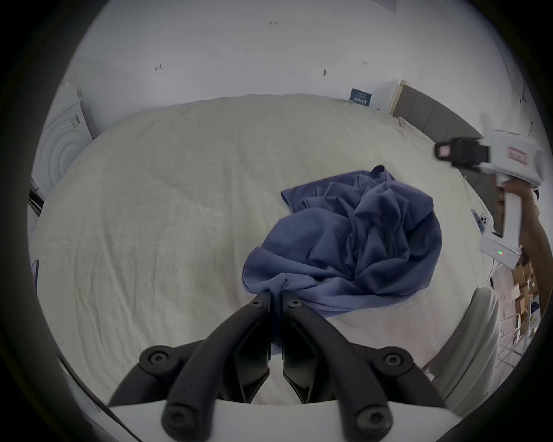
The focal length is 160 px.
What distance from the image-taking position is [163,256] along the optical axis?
0.189 m

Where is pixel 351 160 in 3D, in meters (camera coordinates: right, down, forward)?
(0.185, -0.153, 0.361)

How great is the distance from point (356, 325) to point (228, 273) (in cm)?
17.5

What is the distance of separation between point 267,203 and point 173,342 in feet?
0.773

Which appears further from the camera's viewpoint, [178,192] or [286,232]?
[178,192]

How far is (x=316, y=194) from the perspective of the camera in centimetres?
26.2

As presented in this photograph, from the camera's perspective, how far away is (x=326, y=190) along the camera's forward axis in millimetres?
262

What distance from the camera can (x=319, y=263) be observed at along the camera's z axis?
18.7 cm

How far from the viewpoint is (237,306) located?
0.169 metres

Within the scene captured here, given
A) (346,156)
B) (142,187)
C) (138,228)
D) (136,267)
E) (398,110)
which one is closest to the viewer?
(136,267)

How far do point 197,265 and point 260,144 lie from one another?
11.66 inches

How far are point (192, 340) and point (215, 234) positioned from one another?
0.142m

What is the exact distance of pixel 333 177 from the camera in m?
0.291

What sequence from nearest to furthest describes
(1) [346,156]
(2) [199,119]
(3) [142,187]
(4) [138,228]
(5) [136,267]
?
(5) [136,267] → (4) [138,228] → (3) [142,187] → (1) [346,156] → (2) [199,119]

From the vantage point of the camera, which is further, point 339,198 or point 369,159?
point 369,159

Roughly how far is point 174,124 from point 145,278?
52.7cm

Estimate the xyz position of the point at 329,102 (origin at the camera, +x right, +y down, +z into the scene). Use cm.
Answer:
(29.5, -66.9, 72.2)

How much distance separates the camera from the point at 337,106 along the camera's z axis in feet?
2.195

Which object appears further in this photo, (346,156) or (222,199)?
(346,156)

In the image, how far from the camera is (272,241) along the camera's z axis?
0.680 feet

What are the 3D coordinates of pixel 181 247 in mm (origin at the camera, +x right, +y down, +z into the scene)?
(-132, 36, 200)

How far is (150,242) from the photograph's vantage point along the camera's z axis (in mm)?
196

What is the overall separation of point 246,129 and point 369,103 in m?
1.089
